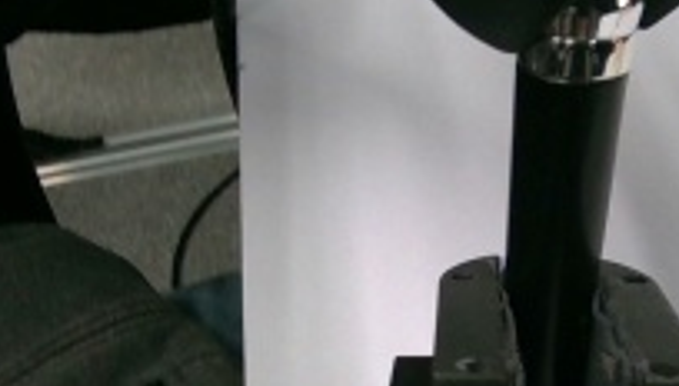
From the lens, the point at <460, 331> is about 8.1cm away.
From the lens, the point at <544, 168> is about 7.9cm away.
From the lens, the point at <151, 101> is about 146.3cm away.
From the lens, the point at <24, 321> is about 28.8cm away.
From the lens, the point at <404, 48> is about 29.3cm away.
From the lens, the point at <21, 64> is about 163.3cm away.
